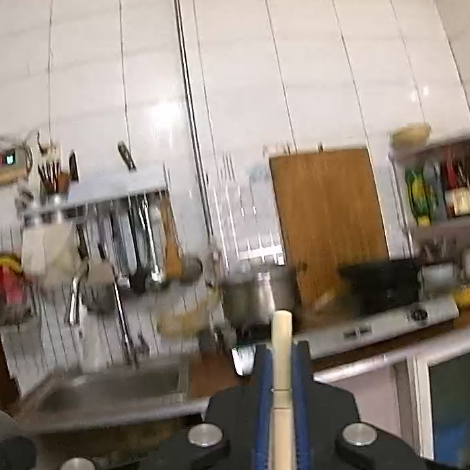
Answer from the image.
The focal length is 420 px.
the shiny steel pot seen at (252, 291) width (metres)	0.23
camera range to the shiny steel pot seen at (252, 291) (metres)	1.22
